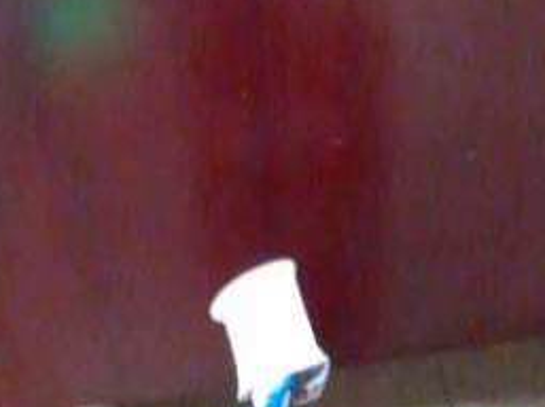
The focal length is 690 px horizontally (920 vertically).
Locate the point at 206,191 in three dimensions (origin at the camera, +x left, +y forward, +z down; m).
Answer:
(0.045, 0.468, -0.006)

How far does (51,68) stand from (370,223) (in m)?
0.234

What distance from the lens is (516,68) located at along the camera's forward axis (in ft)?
1.454

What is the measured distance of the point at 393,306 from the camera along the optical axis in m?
0.550

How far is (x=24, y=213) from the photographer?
1.505ft

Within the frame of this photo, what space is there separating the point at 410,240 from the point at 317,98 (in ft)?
0.415

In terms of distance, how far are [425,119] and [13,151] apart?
0.267m

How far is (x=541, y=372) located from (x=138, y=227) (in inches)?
20.61

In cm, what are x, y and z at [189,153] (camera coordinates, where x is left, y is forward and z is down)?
(5.4, 44.9, -2.4)

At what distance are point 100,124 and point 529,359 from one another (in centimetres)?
57.7

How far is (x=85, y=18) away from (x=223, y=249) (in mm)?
166

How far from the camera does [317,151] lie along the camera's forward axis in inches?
18.12

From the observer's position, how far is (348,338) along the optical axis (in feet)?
1.858

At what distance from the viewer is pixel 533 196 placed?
1.650 ft

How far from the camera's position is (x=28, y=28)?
389 millimetres

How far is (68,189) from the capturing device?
1.486 ft

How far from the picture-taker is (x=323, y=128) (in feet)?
1.476

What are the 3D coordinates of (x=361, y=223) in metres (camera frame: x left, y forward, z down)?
(-0.063, 0.499, 0.011)
